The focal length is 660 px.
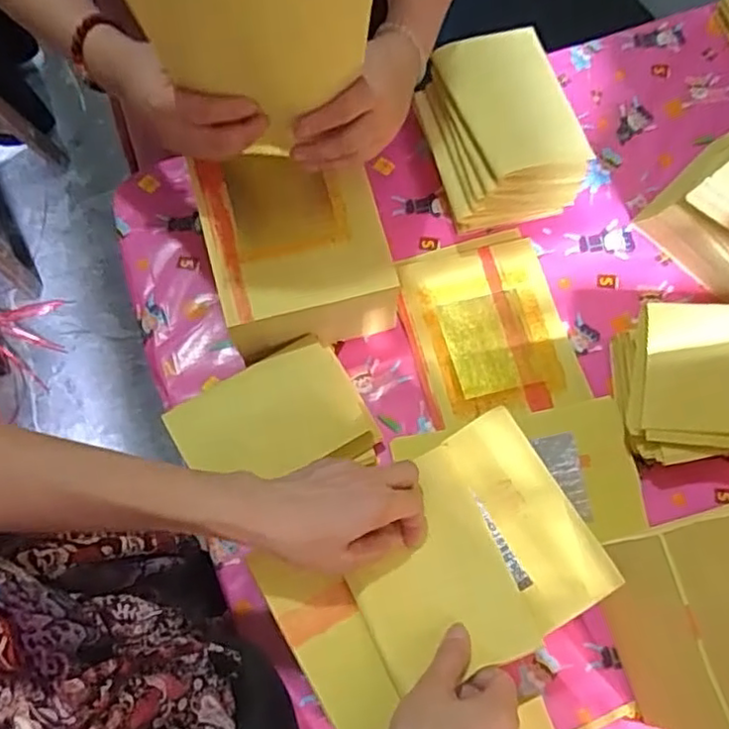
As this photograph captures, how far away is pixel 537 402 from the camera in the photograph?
653 millimetres

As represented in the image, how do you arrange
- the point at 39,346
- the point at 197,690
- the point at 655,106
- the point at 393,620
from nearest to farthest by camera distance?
the point at 197,690
the point at 393,620
the point at 655,106
the point at 39,346

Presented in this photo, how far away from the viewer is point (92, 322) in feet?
4.873

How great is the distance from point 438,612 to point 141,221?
51.0 centimetres

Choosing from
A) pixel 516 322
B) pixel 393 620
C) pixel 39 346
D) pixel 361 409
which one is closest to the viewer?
pixel 393 620

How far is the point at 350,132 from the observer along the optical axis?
566 mm

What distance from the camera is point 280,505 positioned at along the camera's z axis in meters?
0.404

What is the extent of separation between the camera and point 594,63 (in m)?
0.799

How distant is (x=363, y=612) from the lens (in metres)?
0.454

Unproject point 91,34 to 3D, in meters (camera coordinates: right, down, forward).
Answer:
(-0.221, -0.264, 0.557)

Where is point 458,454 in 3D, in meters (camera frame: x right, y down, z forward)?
(0.072, 0.070, 0.498)

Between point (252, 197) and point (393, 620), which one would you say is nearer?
point (393, 620)

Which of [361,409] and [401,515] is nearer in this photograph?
[401,515]

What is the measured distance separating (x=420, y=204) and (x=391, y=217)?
34 mm

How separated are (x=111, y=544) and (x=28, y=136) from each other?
1266mm

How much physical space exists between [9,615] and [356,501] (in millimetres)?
206

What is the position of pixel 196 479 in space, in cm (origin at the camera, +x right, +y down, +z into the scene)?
(-10.4, 7.2, 40.0)

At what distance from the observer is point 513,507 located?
19.10 inches

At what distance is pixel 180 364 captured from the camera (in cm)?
67.4

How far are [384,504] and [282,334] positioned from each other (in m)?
0.243

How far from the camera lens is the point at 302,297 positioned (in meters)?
0.590

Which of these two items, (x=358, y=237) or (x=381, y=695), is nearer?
(x=381, y=695)

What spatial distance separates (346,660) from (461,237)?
457mm
